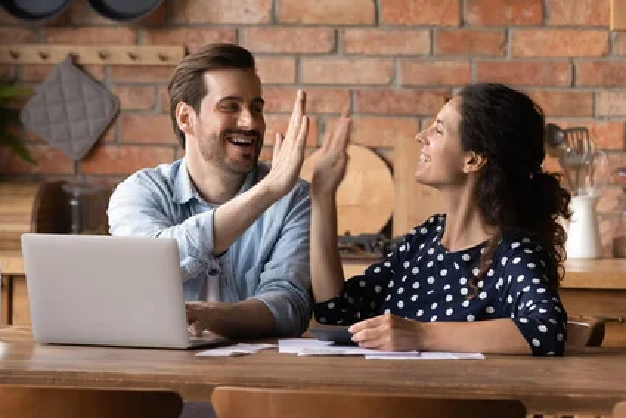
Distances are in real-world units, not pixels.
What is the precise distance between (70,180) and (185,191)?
8.00 ft

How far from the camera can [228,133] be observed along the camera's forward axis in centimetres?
450

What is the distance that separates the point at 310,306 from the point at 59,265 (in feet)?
2.59

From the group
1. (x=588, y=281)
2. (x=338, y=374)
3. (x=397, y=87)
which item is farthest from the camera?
(x=397, y=87)

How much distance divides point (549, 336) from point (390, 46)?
3.03 meters

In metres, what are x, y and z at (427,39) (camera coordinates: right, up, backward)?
(0.36, 0.54, -6.61)

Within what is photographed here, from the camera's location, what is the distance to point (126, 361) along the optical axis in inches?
141

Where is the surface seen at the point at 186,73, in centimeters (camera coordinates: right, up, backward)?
(-28, 30, -460)

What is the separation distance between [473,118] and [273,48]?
263cm

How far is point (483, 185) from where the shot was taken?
4.11 m

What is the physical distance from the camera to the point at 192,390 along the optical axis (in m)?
3.34

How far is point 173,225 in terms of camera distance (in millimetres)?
4488

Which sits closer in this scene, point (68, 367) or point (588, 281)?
point (68, 367)

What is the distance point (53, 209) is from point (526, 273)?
2.99m

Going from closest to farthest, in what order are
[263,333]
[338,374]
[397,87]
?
1. [338,374]
2. [263,333]
3. [397,87]

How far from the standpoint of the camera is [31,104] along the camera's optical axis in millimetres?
6895

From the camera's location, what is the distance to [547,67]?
653cm

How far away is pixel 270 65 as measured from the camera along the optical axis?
264 inches

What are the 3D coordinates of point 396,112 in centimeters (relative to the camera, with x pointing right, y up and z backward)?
(26, 30, -664)

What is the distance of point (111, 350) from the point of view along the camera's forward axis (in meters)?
3.79

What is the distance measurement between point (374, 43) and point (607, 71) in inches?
29.2

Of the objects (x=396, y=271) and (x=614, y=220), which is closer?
(x=396, y=271)

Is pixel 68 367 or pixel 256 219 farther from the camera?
pixel 256 219
